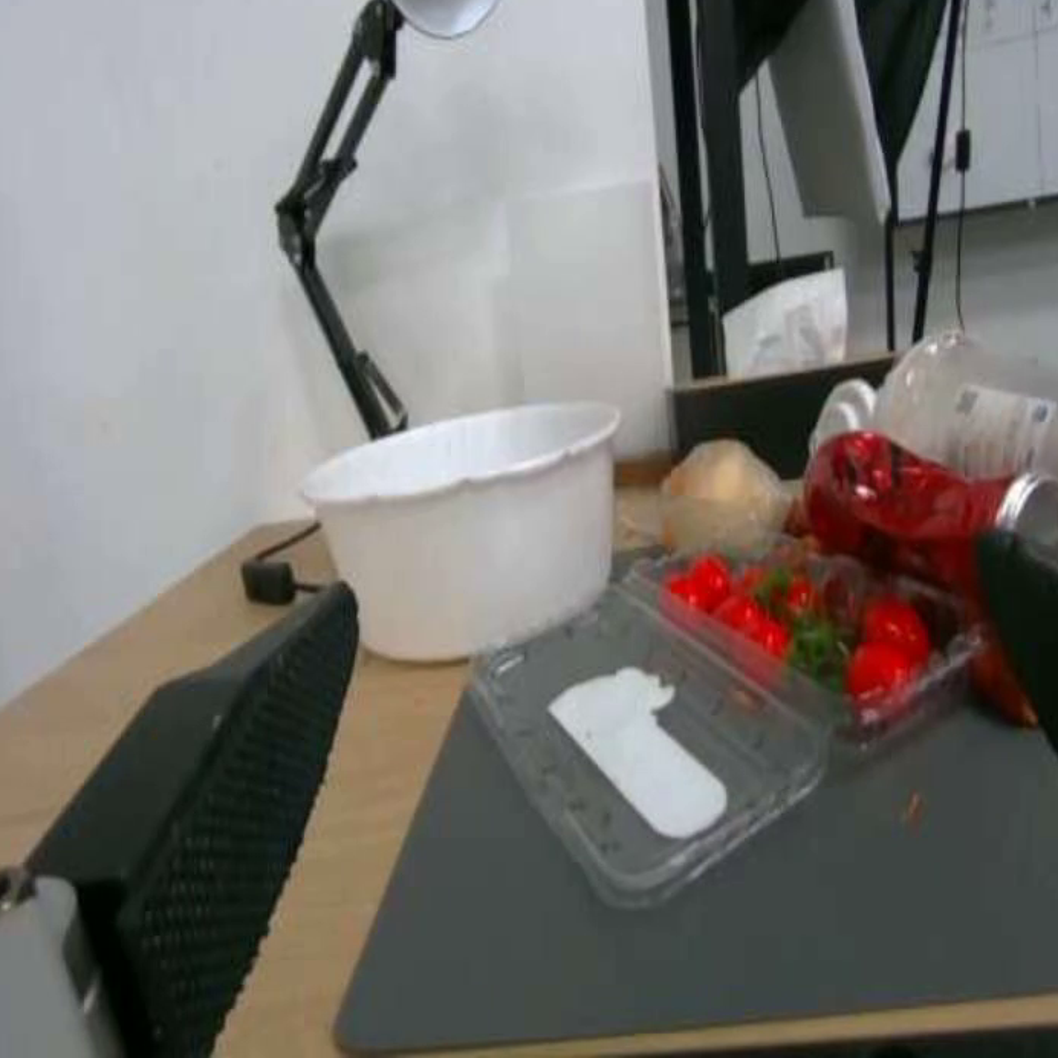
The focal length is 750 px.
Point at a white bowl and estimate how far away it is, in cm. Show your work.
Position in the image: (468, 528)
Edges: (340, 572), (612, 490)
Size in pixels = sqrt((612 - 340)^2 + (572 - 490)^2) = 284 px
True size ≈ 18.4 cm
Depth = focal length * true size / size in pixels = 750 * 18.4 / 284 = 48.6 cm
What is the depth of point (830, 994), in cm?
23.7
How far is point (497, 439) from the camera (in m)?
0.650
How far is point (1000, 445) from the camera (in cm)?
38.2
